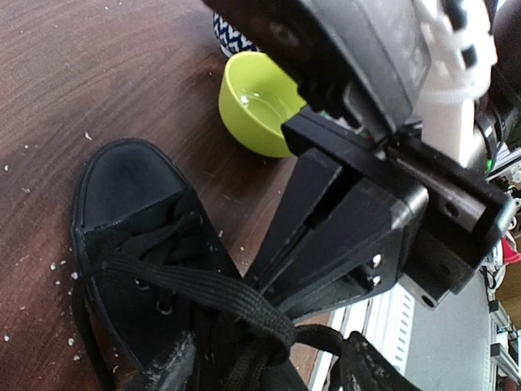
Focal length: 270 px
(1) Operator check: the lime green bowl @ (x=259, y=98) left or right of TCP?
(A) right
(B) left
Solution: (B) left
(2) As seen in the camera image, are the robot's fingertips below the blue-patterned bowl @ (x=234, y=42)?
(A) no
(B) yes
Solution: (B) yes
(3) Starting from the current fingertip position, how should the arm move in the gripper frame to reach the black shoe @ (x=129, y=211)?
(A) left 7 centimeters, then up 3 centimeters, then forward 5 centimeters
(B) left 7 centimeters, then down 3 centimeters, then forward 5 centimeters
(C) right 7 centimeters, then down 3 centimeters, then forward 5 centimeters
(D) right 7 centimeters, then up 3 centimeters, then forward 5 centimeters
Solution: (A) left 7 centimeters, then up 3 centimeters, then forward 5 centimeters
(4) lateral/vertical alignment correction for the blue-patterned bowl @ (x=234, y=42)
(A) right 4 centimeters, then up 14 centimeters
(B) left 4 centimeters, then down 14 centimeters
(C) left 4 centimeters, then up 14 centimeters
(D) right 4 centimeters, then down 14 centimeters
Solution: (C) left 4 centimeters, then up 14 centimeters
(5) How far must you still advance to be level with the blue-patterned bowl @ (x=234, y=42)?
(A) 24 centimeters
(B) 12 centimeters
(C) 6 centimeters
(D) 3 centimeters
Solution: (A) 24 centimeters
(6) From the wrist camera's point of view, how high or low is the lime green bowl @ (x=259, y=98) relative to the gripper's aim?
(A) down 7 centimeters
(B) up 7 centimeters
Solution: (B) up 7 centimeters
